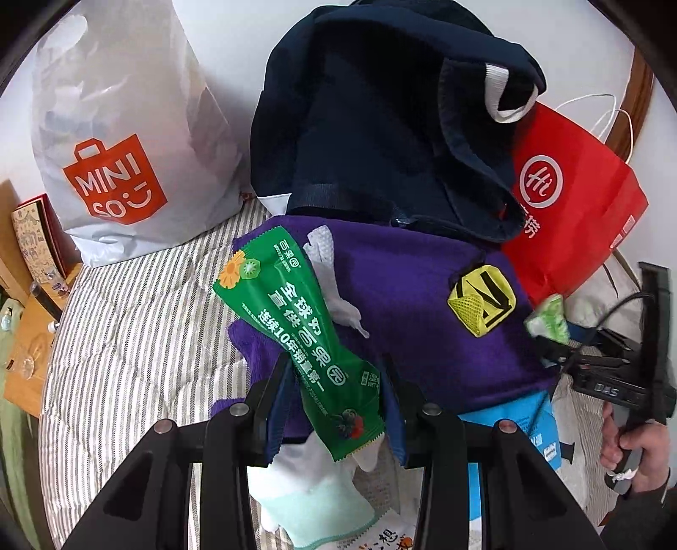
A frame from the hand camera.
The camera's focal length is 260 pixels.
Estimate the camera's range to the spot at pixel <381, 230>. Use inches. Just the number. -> 11.3
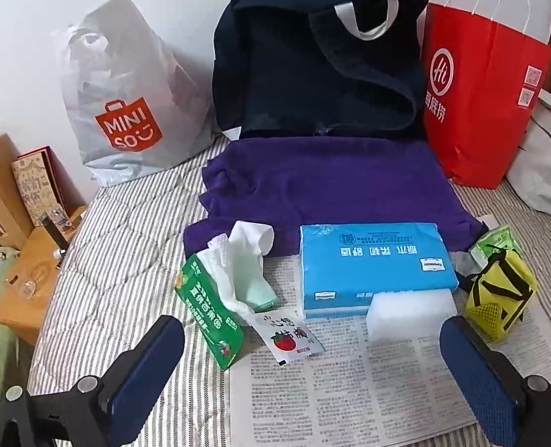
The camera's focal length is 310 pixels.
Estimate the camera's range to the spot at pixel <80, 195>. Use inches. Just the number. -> 29.1
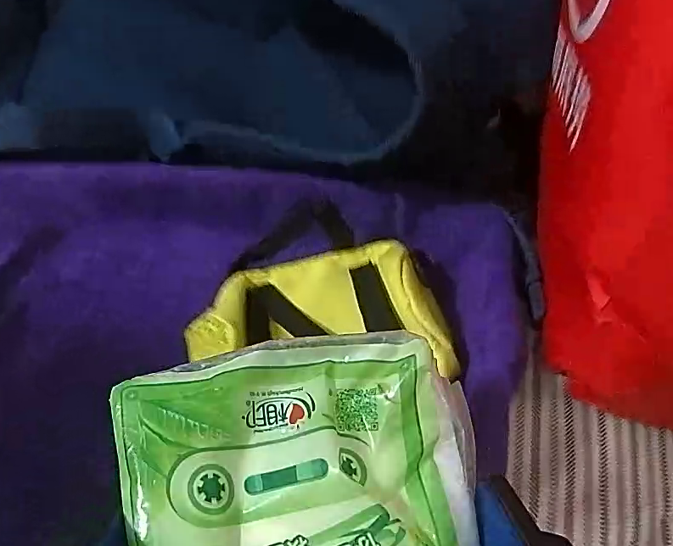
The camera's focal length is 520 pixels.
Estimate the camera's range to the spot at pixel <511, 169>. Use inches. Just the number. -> 9.8
